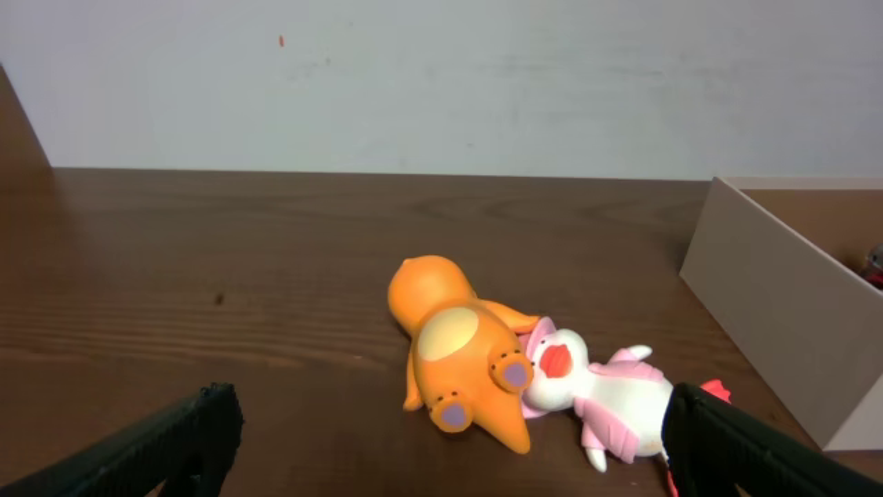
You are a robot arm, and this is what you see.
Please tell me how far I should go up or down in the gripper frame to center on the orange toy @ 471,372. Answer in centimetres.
down 9.6

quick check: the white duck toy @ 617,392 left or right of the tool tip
right

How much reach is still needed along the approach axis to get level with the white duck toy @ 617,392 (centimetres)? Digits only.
12.3

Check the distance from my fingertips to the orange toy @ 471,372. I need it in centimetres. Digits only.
15.4

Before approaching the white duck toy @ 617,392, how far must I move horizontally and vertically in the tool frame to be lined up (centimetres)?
right 9.9, down 11.5

